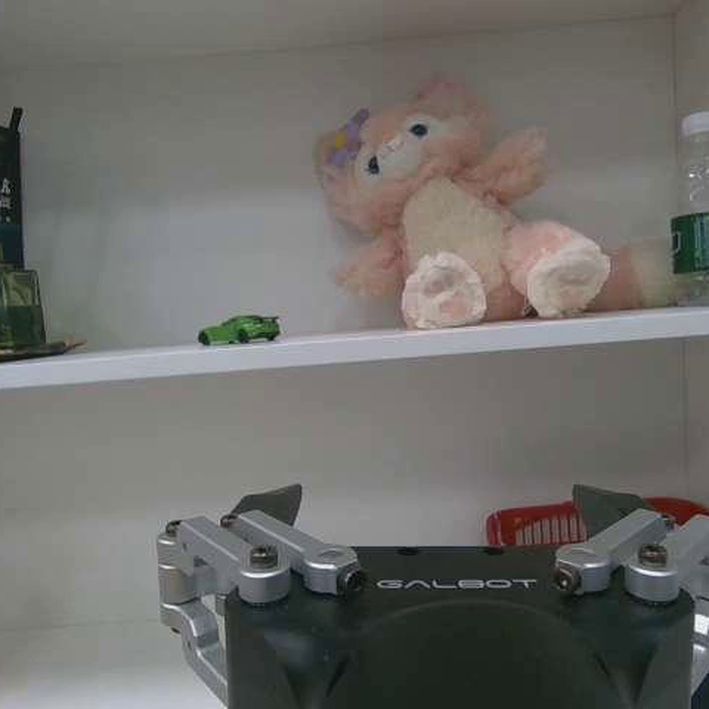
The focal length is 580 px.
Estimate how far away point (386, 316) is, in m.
0.684
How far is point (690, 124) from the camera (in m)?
0.542
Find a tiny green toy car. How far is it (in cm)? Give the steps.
Pixel: (240, 330)
Endpoints: (197, 333), (280, 326)
Size in pixels = √((280 - 197)² + (333 - 326)²) = 83 px
True size ≈ 8.0 cm
Depth = focal length × true size / size in pixels = 580 × 8.0 / 83 = 55.9 cm
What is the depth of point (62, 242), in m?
0.682
